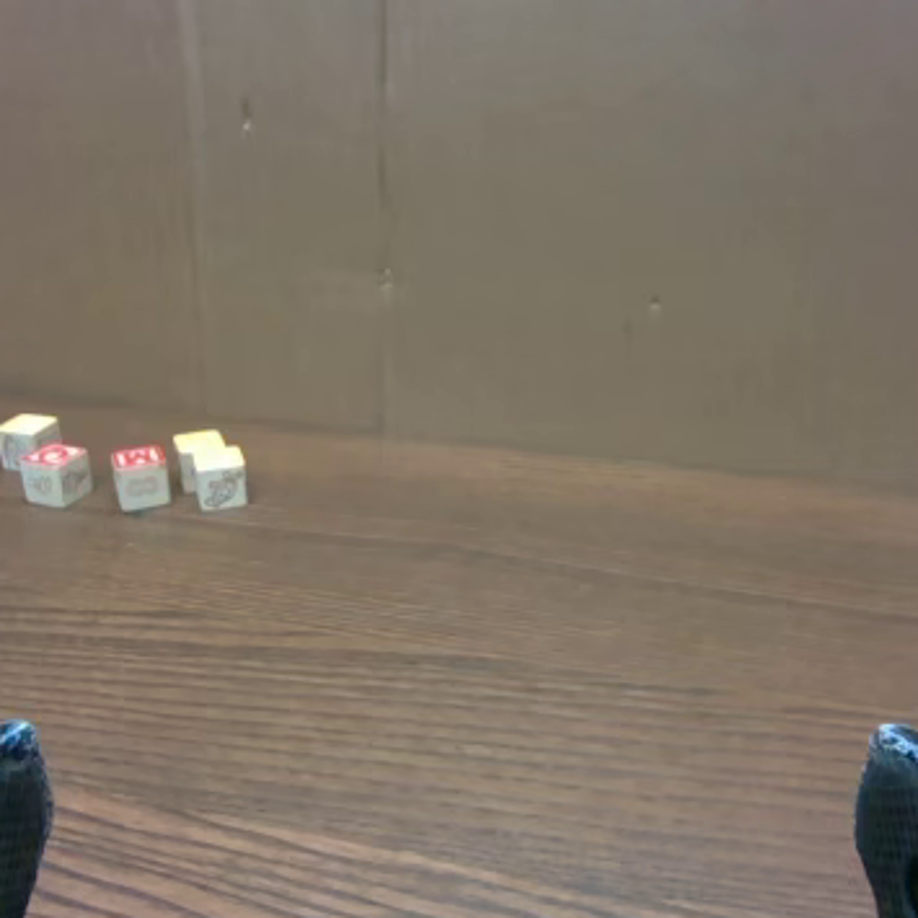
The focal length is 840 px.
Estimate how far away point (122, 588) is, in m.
0.455
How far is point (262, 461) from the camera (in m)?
0.609
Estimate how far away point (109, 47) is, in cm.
57.9
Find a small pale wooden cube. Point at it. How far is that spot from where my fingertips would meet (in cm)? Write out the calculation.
Where the fingertips would meet: pixel (446, 770), depth: about 9.5 cm
Small pale wooden cube: pixel (55, 469), depth: about 52.8 cm
Ahead = object depth - fingertip depth = 52.8 - 9.5 = 43.3 cm
Right of the fingertips: about -24.7 cm
Down from the fingertips: about -3.0 cm
Total distance = sqrt(ahead^2 + right^2 + down^2) = sqrt(43.3^2 + (-24.7)^2 + (-3.0)^2) = 49.9 cm
